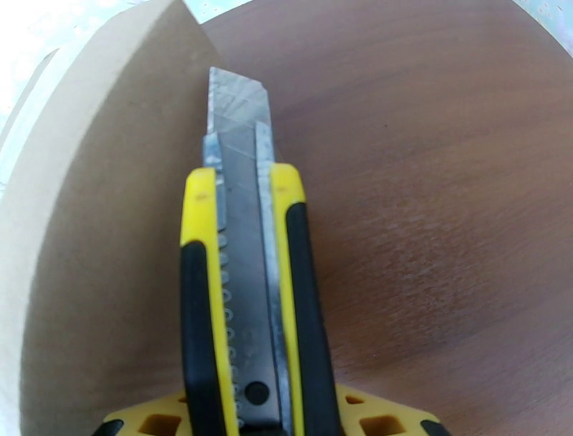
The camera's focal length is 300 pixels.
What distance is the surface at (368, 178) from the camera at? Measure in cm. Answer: approximately 19.5 centimeters
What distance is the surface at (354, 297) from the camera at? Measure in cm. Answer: approximately 17.6 centimeters
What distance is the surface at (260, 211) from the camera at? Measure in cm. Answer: approximately 7.3 centimeters
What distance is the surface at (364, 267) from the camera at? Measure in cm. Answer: approximately 17.9 centimeters
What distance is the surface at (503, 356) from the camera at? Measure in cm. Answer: approximately 13.0 centimeters
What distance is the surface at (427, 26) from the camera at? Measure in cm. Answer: approximately 21.6 centimeters
